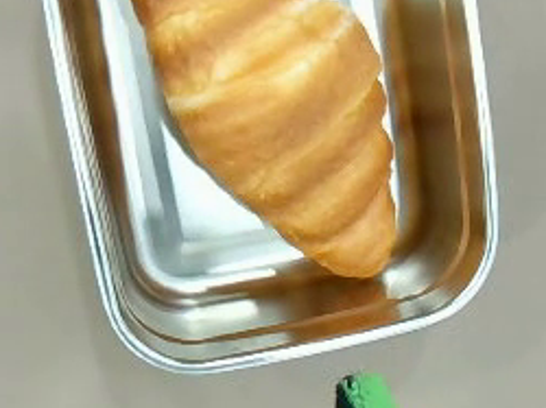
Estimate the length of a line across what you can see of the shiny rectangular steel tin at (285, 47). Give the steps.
True size ≈ 13.9 cm
Opposite edges: (58, 84), (474, 18)
Apparent size = √((474 - 58)² + (84 - 18)²) = 421 px
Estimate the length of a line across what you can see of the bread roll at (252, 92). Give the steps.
True size ≈ 6.9 cm
Opposite edges: (180, 129), (365, 37)
Apparent size = √((365 - 180)² + (129 - 37)²) = 207 px
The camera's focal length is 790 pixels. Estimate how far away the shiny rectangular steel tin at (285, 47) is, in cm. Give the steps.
Distance from the camera = focal length × true size / apparent size = 790 × 13.9 / 421 = 26.1 cm
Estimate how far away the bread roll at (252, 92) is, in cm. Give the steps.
Distance from the camera = focal length × true size / apparent size = 790 × 6.9 / 207 = 26.3 cm
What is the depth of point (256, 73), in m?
0.251
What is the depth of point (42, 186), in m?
0.290
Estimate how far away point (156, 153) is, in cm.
28.7
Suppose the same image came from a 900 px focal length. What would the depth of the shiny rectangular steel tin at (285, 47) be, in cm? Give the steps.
Distance from the camera = focal length × true size / apparent size = 900 × 13.9 / 421 = 29.7 cm
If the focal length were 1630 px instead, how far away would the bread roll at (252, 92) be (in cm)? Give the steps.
Distance from the camera = focal length × true size / apparent size = 1630 × 6.9 / 207 = 54.3 cm
